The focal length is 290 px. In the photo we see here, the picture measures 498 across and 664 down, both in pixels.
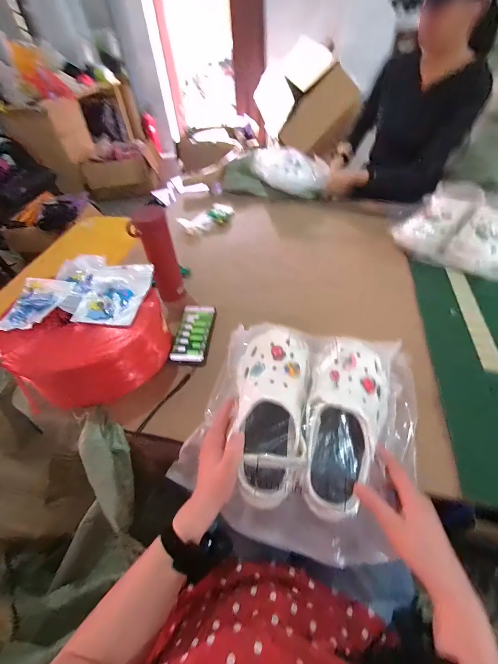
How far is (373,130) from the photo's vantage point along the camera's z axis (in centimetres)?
124.5

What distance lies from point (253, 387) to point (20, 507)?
0.62 m

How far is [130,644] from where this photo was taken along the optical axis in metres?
0.34

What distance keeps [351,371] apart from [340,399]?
0.196 ft

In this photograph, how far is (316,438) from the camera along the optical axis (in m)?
0.41

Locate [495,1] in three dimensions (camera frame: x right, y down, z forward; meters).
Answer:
(0.679, -0.910, 0.809)

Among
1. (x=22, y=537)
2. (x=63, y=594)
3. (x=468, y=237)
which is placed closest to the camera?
(x=63, y=594)

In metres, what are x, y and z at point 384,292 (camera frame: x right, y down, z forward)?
(0.352, -0.101, 0.762)

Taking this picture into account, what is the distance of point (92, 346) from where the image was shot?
49.9 centimetres

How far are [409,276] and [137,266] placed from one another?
0.66 meters

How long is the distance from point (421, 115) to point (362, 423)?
4.009ft

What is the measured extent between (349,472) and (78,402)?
55.4 centimetres

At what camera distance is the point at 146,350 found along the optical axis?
0.54 m

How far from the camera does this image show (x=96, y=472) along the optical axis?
18.48 inches

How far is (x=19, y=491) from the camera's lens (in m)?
0.65

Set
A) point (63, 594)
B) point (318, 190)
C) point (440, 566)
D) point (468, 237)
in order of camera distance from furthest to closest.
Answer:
point (318, 190) > point (468, 237) > point (63, 594) > point (440, 566)

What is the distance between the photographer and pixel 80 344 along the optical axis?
1.672 feet

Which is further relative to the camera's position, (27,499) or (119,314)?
(27,499)

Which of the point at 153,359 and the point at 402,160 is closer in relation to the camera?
the point at 153,359

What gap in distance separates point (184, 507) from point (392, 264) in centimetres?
74.3

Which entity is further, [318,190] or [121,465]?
[318,190]

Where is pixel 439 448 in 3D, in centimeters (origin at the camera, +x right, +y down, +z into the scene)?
(31.7, 19.5, 48.9)

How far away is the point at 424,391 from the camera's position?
0.55 meters
